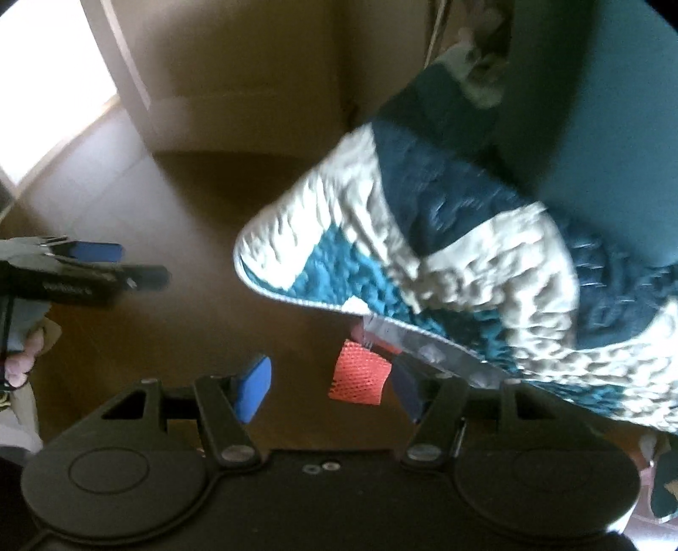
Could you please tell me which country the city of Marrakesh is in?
Marrakesh is in Morocco.

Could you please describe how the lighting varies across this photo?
The room is mostly dim, with a very bright, washed-out area in the upper left corner.

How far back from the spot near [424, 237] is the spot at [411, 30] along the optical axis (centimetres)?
25 cm

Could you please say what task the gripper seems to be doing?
Possibly reaching for a red mesh item

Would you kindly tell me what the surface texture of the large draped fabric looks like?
Quilted and puckered

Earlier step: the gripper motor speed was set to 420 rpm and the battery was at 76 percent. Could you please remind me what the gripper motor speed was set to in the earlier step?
The gripper motor speed was set to 420 rpm.

